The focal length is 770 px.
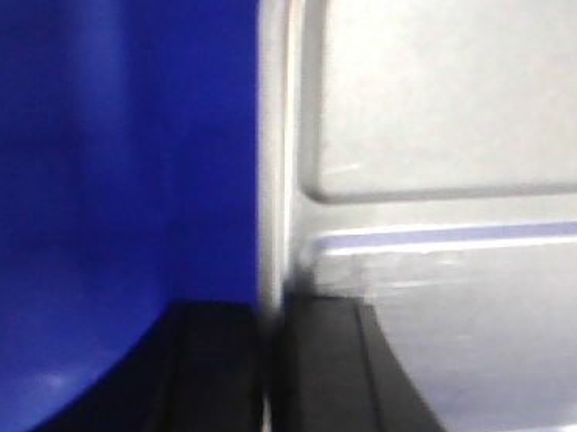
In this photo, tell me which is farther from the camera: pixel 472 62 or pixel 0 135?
pixel 0 135

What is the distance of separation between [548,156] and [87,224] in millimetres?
129

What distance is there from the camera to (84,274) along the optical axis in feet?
0.69

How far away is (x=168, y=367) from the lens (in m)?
0.09

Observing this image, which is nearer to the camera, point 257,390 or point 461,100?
point 257,390

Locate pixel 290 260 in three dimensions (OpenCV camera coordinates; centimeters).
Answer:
(0.0, 0.7, 11.7)

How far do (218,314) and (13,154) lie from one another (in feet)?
0.41

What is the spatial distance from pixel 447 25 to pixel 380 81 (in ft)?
0.04

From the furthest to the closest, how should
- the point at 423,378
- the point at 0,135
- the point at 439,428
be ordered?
the point at 0,135, the point at 423,378, the point at 439,428

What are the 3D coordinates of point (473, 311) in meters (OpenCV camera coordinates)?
(0.032, 0.017, 0.138)

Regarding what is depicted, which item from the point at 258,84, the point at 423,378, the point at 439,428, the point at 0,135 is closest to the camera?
the point at 439,428

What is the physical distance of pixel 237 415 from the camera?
0.09m

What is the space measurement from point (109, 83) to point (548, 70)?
12.5cm

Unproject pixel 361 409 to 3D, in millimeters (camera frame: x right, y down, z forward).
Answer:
(8, 21, 86)

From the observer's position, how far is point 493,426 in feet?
0.49

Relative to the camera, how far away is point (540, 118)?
12.5 cm

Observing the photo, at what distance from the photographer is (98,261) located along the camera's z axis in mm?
211

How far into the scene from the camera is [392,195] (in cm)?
12.3

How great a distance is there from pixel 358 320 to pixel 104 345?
0.407 feet

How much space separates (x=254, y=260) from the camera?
0.20 m

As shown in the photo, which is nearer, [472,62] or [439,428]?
[439,428]

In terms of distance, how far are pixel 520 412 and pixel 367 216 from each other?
0.179 ft

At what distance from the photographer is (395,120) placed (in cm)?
11.9
